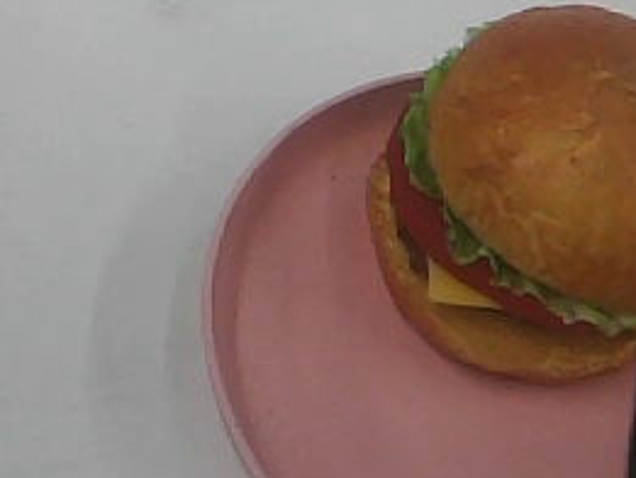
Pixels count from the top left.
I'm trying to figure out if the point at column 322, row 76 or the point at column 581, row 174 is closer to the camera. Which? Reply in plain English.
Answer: The nearer one is the point at column 581, row 174.
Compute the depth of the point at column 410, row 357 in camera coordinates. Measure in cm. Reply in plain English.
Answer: The camera is 38.4 cm from the point at column 410, row 357.
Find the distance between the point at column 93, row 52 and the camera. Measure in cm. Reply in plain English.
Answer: Around 46.6 cm.
